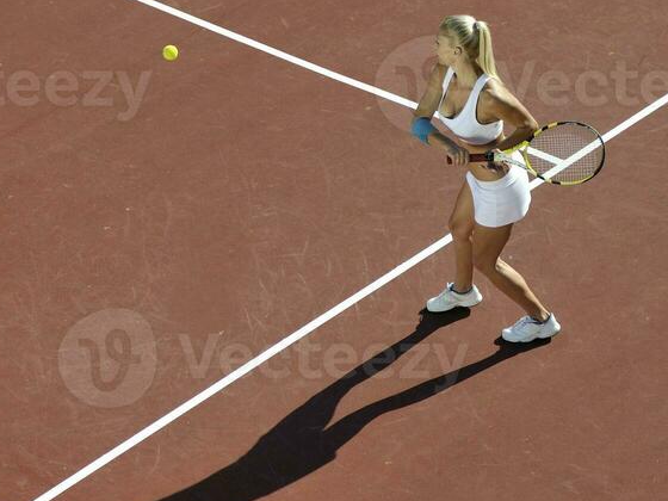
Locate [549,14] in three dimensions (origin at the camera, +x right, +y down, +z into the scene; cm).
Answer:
(149, -163, 1365)

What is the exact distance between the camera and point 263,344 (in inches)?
442

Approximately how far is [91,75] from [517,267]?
3.53 m

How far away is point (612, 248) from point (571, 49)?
208 cm

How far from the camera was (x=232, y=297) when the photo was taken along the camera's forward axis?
11.5 m

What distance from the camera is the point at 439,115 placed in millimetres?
10600

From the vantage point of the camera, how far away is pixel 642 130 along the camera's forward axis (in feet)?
41.4

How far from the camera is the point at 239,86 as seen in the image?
43.4ft

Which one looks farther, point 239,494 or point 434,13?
point 434,13

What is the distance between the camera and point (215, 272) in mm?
11716

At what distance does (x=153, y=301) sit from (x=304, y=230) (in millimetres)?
1064

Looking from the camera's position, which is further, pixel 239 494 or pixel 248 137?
pixel 248 137

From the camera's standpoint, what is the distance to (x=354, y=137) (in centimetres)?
1270

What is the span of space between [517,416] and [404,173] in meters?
2.24

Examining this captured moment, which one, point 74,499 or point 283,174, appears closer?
point 74,499

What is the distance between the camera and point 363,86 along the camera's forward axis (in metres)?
13.1

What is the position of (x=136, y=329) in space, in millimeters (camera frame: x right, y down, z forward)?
(-1139, 459, 11344)

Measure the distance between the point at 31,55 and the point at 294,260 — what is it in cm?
303

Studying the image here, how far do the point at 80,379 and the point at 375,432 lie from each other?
171 centimetres

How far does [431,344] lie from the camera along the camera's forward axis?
1117 cm

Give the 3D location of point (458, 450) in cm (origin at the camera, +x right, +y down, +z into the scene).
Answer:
(65, 105, 1050)
